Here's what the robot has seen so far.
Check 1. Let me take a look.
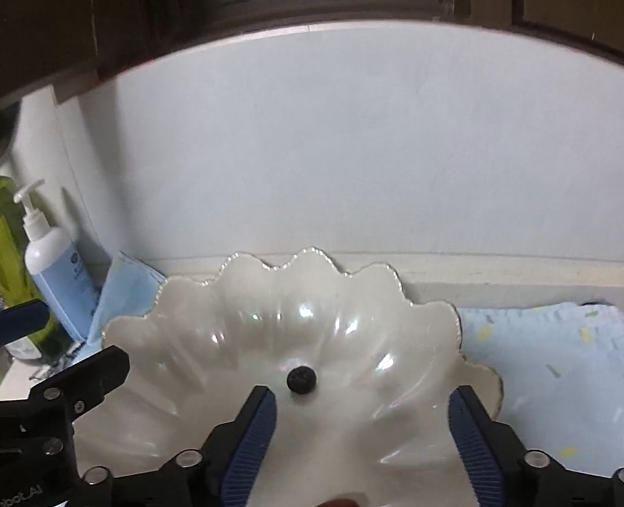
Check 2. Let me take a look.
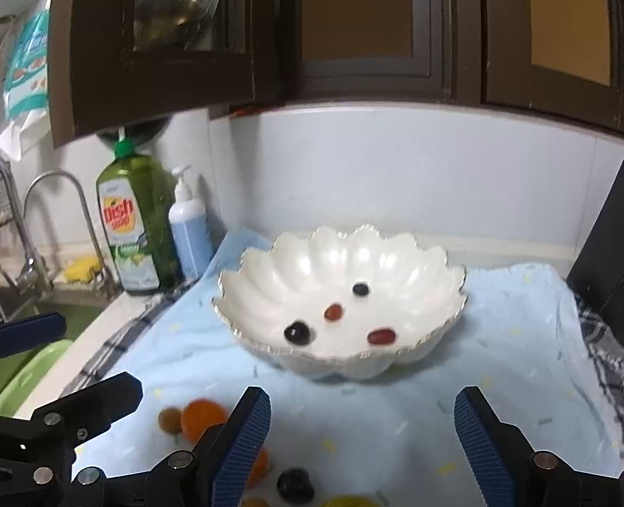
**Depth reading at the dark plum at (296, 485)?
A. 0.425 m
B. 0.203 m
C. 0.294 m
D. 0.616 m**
B

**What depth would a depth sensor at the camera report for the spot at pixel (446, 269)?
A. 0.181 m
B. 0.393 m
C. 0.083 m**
B

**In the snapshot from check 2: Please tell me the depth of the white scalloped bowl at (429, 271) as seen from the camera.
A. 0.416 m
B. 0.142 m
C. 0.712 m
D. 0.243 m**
A

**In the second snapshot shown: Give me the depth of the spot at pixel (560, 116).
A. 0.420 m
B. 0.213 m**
A

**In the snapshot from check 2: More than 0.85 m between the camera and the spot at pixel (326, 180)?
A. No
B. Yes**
A

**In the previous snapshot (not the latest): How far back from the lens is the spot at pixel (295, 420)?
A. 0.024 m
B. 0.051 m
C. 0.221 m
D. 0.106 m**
C

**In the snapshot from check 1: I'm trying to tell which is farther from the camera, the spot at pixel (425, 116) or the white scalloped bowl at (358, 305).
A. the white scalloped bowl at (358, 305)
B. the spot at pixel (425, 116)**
A

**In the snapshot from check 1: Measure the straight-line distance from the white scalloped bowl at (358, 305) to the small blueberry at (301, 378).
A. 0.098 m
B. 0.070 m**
B

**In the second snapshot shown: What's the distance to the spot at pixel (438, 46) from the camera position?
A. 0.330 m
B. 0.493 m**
B

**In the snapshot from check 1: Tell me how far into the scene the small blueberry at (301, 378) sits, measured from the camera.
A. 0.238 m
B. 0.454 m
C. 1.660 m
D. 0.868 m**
A

